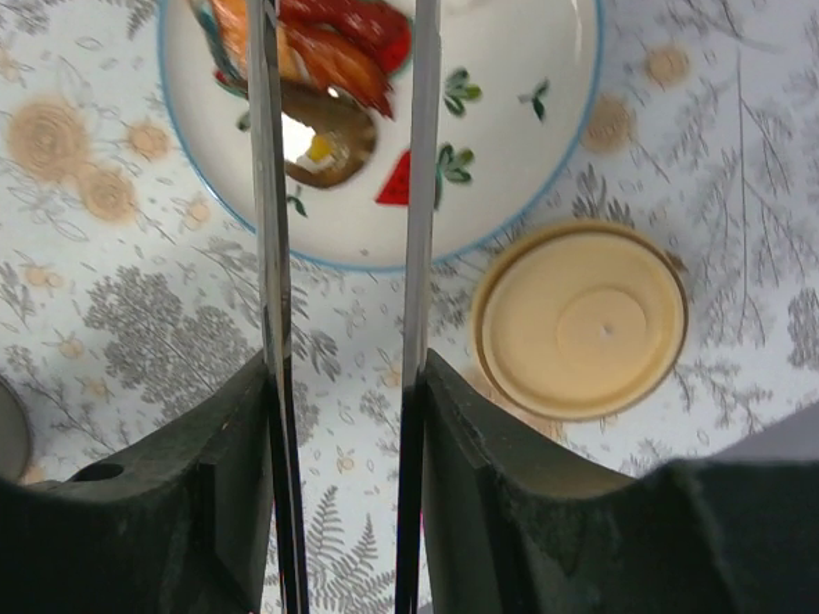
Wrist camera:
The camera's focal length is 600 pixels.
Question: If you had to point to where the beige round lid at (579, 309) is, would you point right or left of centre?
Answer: right

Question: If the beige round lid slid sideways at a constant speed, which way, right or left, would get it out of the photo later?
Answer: left

